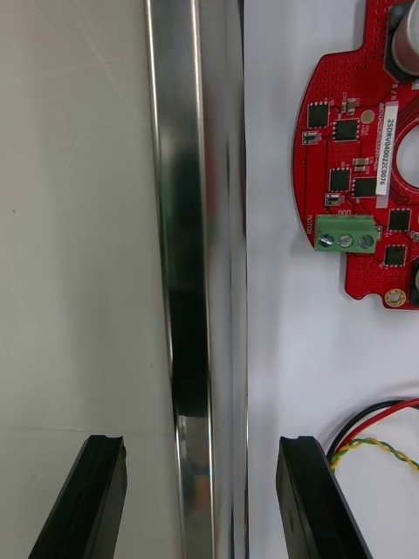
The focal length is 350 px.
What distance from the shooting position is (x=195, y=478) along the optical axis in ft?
0.34

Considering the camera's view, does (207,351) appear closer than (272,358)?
Yes

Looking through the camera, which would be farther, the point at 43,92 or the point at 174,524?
the point at 174,524

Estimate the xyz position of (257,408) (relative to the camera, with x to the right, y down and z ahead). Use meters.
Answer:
(0.020, 0.048, 0.128)

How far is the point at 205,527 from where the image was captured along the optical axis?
0.358ft

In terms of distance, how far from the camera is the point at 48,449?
0.493 feet

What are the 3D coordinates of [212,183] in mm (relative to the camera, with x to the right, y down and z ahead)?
(2, -22, 79)

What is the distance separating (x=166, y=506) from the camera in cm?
15.1

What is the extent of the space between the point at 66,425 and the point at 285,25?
0.16m

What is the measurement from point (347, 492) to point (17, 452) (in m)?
0.14

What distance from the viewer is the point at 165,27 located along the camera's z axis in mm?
68

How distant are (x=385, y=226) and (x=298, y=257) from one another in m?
0.03

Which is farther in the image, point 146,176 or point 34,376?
point 34,376

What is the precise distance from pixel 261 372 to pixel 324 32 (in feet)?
0.34

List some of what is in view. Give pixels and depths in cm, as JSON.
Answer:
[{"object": "round red circuit board", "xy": [358, 175], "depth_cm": 9.8}, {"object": "bare tabletop", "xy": [78, 219], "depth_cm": 11.6}, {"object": "metal tray", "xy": [197, 219], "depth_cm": 7.9}, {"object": "white sheet", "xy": [279, 350], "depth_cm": 12.0}]

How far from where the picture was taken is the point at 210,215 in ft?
0.26

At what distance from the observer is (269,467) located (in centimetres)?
13.6

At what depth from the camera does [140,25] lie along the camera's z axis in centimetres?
9.6
